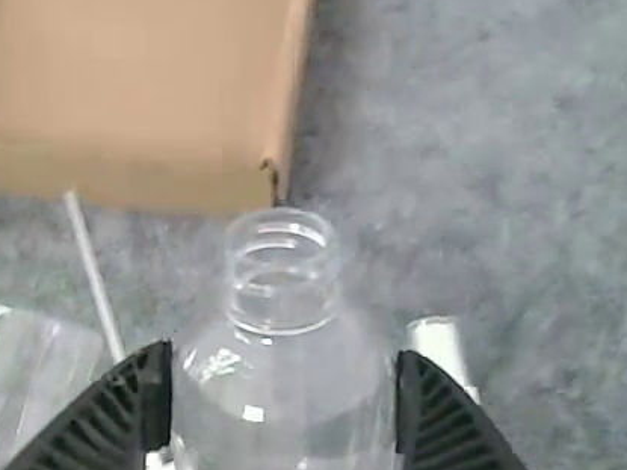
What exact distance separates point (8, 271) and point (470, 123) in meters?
0.201

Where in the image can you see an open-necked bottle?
(278,413)

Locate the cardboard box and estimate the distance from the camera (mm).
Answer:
(91, 176), 250 mm

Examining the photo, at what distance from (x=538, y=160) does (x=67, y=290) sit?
7.93 inches

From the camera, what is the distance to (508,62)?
31.1 cm

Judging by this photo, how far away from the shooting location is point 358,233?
27.8 cm

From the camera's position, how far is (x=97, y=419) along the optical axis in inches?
4.22

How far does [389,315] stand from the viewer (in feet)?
0.872

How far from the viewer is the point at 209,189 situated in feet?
0.818

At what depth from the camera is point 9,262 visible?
26.7 centimetres

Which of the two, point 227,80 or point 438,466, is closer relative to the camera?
point 438,466

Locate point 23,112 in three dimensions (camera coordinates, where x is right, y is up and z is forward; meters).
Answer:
(-0.123, 0.052, 0.287)

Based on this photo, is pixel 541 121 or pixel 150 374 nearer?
pixel 150 374

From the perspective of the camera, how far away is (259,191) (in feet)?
0.810

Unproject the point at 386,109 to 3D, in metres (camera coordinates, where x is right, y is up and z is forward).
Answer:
(0.031, 0.054, 0.299)

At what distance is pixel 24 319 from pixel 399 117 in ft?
0.574

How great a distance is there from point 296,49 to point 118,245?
105mm

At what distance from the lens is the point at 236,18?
306 mm

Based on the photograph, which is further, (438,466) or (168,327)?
(168,327)
